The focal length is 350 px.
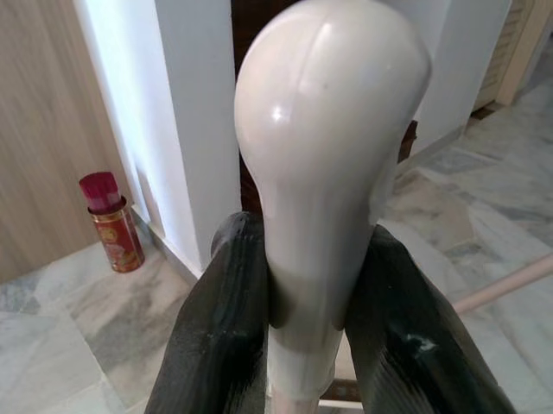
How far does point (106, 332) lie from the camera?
0.94 m

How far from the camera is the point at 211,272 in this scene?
6.8 cm

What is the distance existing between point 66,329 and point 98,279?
173 mm

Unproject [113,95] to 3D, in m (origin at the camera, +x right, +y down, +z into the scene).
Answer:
(-0.430, -0.287, 0.917)

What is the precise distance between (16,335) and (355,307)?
1.16 m

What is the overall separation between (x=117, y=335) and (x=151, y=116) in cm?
58.4

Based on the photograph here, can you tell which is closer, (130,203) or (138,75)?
(138,75)

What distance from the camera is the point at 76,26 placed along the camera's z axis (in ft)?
2.93

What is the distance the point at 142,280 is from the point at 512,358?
1038 millimetres

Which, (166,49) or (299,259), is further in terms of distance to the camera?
(166,49)

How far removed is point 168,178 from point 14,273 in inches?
25.33

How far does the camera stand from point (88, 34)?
88.0 centimetres

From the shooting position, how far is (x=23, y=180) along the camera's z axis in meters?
0.97

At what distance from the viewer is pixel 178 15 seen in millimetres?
608

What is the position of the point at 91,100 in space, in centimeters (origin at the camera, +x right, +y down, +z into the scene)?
(-52.7, -29.5, 98.9)

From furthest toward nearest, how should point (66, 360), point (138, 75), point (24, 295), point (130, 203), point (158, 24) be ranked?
point (130, 203) > point (24, 295) > point (66, 360) > point (138, 75) > point (158, 24)

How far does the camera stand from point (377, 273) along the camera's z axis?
0.230 ft

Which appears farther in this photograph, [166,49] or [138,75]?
[138,75]

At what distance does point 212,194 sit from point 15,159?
55.2cm

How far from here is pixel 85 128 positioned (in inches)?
39.87

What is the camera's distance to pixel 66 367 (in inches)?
33.99

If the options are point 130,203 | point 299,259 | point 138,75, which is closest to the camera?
point 299,259

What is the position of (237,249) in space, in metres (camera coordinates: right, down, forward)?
(-0.008, 0.009, 0.071)
